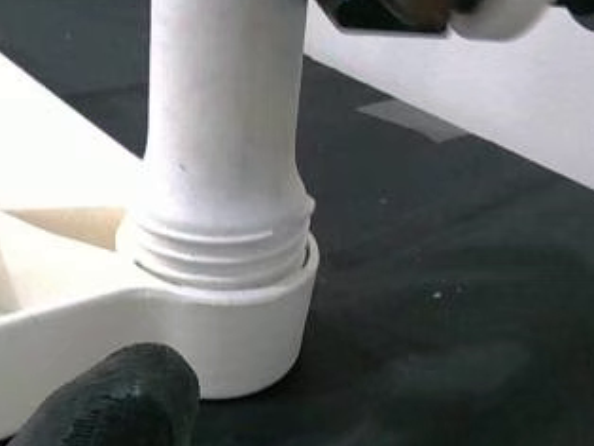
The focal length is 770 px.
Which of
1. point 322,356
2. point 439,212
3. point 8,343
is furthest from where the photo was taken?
point 439,212

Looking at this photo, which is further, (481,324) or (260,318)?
(481,324)

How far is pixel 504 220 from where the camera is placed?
1.240ft

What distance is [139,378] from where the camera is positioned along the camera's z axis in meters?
0.087

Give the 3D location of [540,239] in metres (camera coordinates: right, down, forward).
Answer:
(0.118, 0.008, 0.363)

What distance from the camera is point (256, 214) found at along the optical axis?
210mm

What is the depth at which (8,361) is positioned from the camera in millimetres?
207

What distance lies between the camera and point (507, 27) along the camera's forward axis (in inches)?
7.00

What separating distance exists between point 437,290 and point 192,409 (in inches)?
9.01

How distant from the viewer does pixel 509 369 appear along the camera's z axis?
27.9cm

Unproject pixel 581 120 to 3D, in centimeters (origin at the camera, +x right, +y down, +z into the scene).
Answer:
(16.9, -6.1, 44.6)

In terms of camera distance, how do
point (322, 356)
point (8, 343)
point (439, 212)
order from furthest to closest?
point (439, 212) > point (322, 356) > point (8, 343)

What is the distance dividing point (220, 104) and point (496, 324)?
15.6 centimetres

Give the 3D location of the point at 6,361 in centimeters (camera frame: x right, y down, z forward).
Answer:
(-7.7, 3.7, 20.6)

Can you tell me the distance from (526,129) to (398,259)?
0.613 feet

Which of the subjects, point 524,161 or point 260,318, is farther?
point 524,161

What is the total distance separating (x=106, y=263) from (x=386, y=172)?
22.1 centimetres

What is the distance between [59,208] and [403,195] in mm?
193

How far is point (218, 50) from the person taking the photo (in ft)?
0.633

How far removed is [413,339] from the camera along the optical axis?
0.284m

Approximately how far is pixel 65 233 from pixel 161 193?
0.054 metres

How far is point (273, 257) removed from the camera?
0.214 meters
